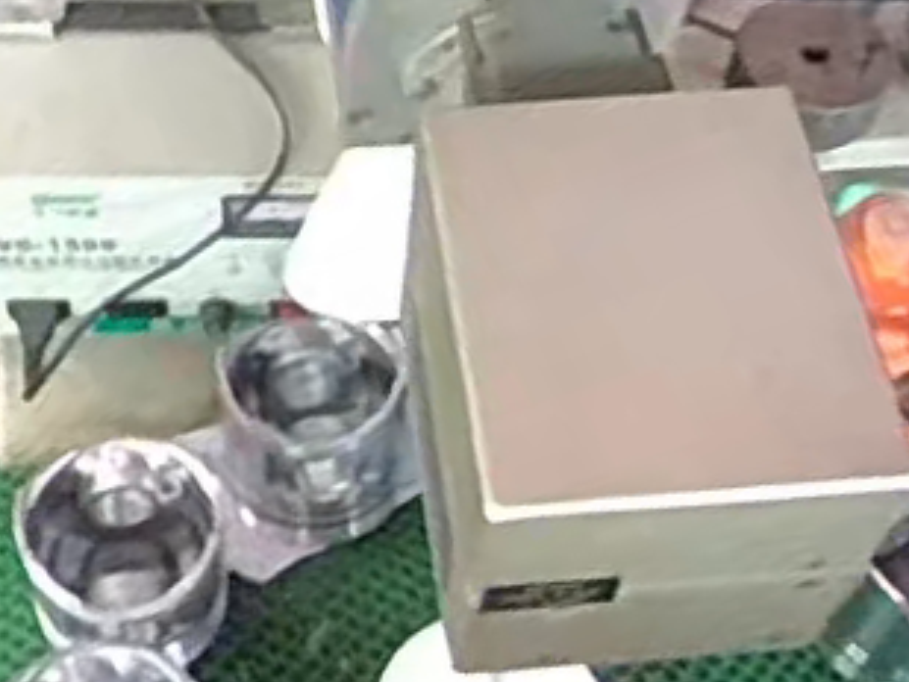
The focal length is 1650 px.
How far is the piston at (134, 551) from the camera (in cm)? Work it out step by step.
Endpoints: (124, 437), (122, 644)
True size ≈ 9.5 cm
Apparent size = √((124 − 122)² + (644 − 437)²) = 207 px
Depth = focal length × true size / apparent size = 1650 × 9.5 / 207 = 75.7 cm
